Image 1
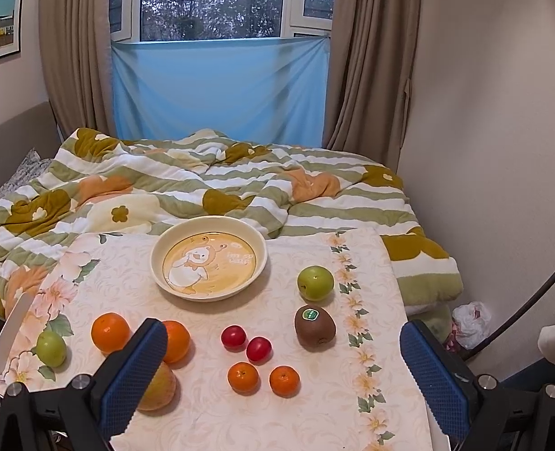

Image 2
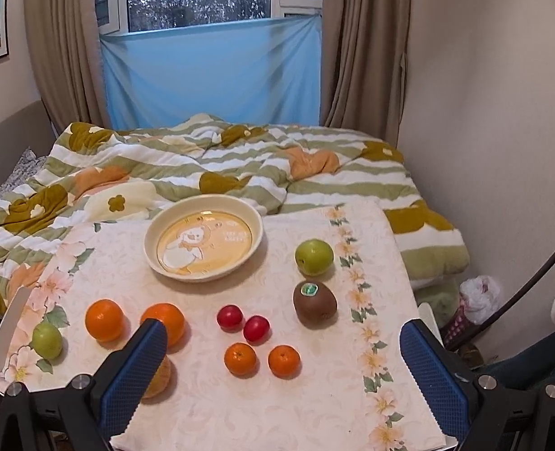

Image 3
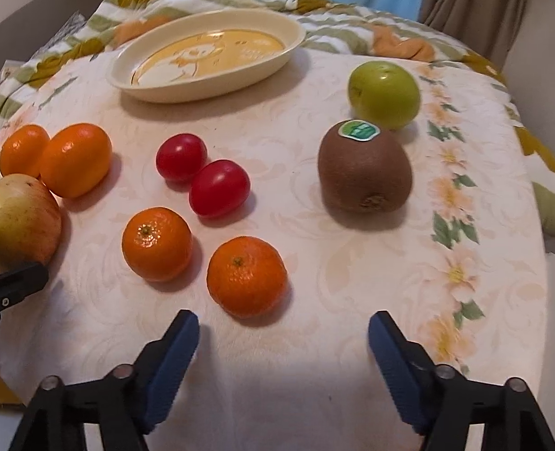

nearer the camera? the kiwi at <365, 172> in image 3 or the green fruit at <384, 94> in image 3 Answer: kiwi
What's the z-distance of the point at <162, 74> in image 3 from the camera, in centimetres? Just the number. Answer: 23.8
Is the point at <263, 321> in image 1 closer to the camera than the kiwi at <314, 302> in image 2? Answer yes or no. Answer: no
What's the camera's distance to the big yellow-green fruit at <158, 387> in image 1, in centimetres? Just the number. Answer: 24.8
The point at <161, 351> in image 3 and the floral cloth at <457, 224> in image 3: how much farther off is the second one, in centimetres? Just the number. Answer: 7.3
